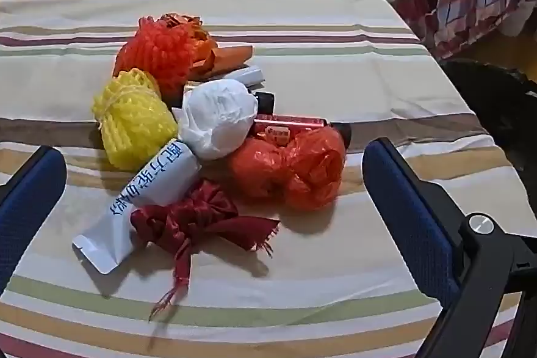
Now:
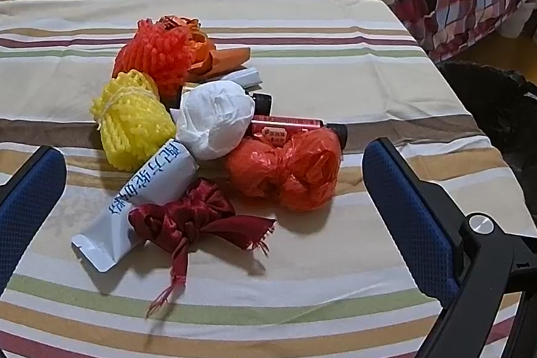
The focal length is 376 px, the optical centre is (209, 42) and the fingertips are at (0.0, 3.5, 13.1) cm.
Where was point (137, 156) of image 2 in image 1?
[139, 156]
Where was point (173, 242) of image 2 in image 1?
[176, 243]
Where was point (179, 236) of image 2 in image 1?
[181, 237]
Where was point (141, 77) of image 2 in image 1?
[143, 75]
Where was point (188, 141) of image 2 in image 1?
[191, 140]
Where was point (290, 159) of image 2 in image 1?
[294, 158]
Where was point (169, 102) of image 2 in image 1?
[171, 101]
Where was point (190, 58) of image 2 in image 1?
[192, 57]
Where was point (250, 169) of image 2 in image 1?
[254, 169]
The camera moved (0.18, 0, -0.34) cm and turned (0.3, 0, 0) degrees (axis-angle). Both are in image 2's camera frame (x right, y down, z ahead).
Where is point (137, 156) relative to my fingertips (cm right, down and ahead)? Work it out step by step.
Match in image 1: (139, 156)
Lens distortion: small
Without the rotation = (139, 156) rotated by (-0.3, 0, 0) degrees = (139, 158)
Parallax in x = 139 - 137 = 2 px, too small to triangulate
Depth ~ 22.7 cm
Right of the camera ~ -4.6 cm
Down from the camera ~ 7.2 cm
From the fingertips = (right, down, depth) - fingertips = (-4.6, 7.2, 22.7) - (0.0, 3.5, 13.1) = (-4.6, 3.7, 9.6) cm
Between the fingers? no
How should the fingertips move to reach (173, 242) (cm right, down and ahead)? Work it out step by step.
Match in image 1: (176, 243)
Lens distortion: too large to triangulate
Depth ~ 18.6 cm
Right of the camera ~ -2.0 cm
Down from the camera ~ 11.1 cm
From the fingertips = (right, down, depth) - fingertips = (-2.0, 11.1, 18.6) - (0.0, 3.5, 13.1) = (-2.0, 7.6, 5.5) cm
Between the fingers? no
